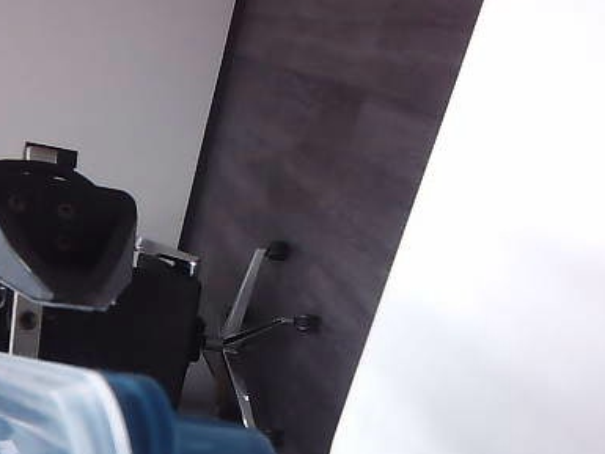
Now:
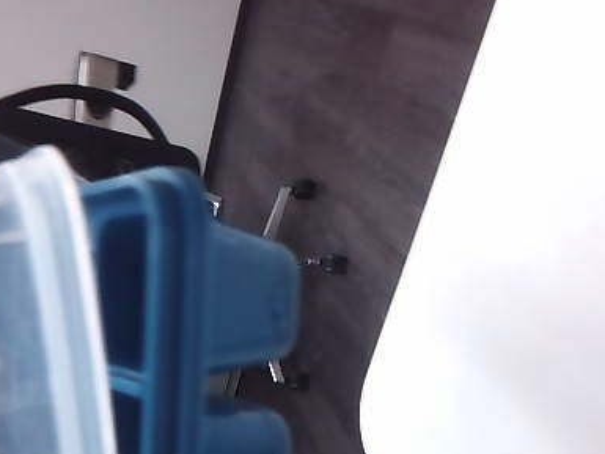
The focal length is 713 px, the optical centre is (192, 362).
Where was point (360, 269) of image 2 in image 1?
[332, 328]
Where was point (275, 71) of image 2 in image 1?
[251, 138]
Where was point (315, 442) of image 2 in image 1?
out of view
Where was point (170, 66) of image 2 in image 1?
[150, 131]
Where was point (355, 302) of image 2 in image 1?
[329, 361]
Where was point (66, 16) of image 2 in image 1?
[50, 82]
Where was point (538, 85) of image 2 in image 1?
[487, 178]
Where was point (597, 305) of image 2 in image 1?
[543, 382]
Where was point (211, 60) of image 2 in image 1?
[189, 126]
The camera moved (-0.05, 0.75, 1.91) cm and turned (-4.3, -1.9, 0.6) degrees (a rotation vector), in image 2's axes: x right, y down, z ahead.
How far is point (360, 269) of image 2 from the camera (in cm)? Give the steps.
Same point in image 1: (332, 328)
Lens distortion: small
Without the rotation = (332, 328) rotated by (4.3, 1.9, -0.6) degrees = (357, 272)
Shift in x = 357 - 360 = -3 px, too small to triangulate
Depth ≈ 176.6 cm
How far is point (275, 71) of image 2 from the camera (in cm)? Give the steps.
Same point in image 1: (251, 138)
Lens distortion: small
Without the rotation = (251, 138) rotated by (4.3, 1.9, -0.6) degrees = (274, 76)
Shift in y = 76 - 71 = 5 px, too small to triangulate
Depth ≈ 249.0 cm
